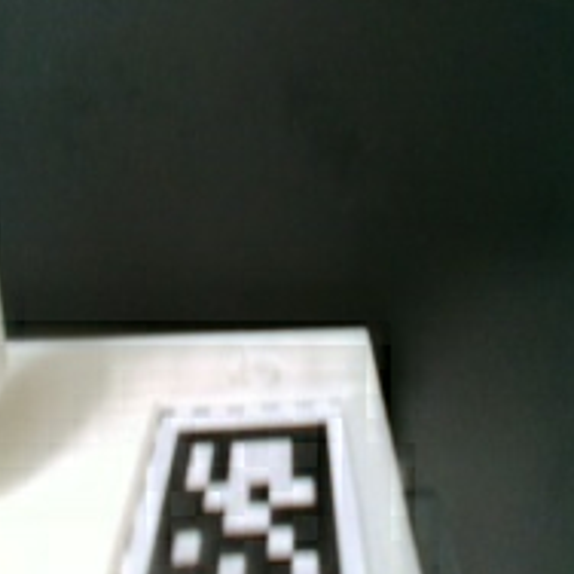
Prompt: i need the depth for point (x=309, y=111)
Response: 85 mm

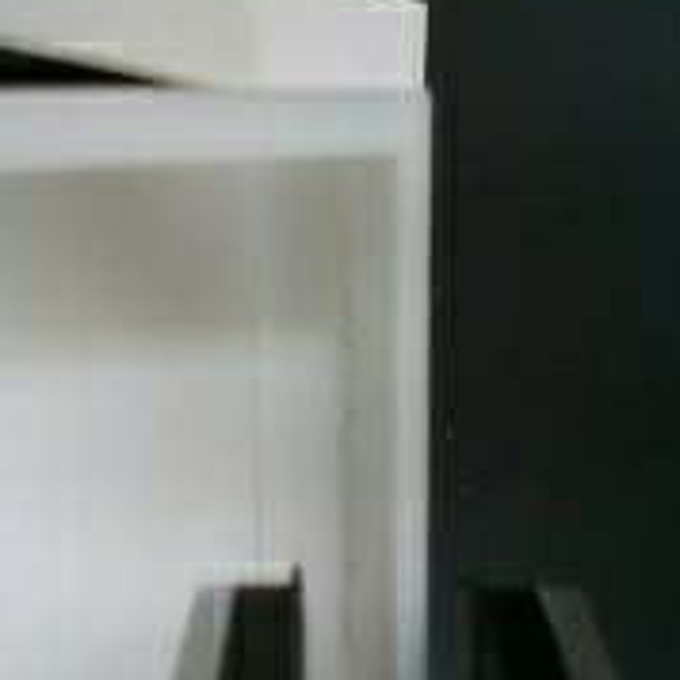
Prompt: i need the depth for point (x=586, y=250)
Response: 227 mm

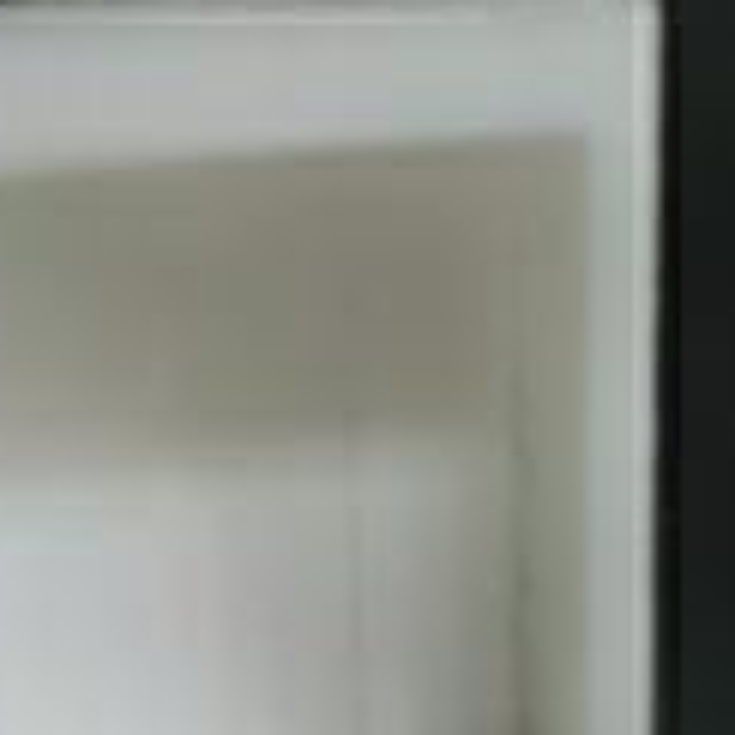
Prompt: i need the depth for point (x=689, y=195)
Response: 208 mm

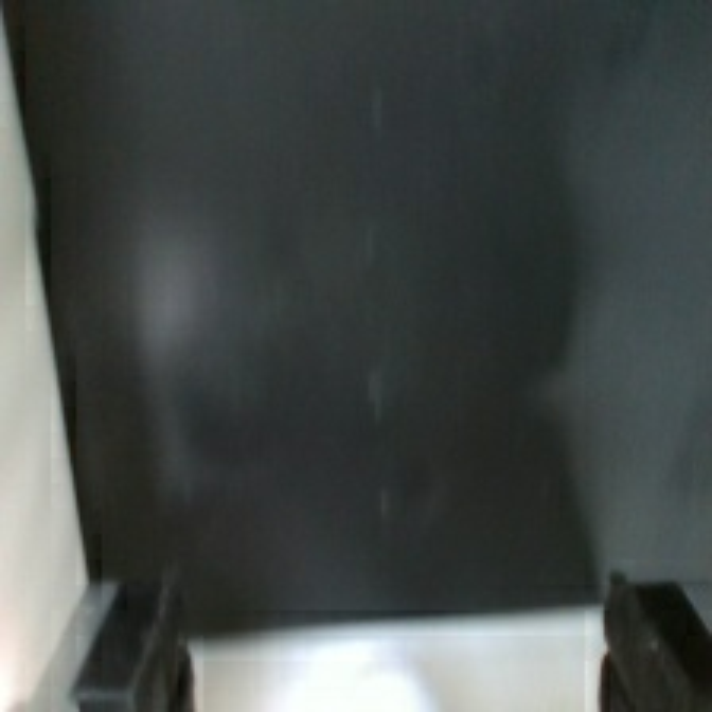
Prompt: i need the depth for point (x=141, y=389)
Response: 90 mm

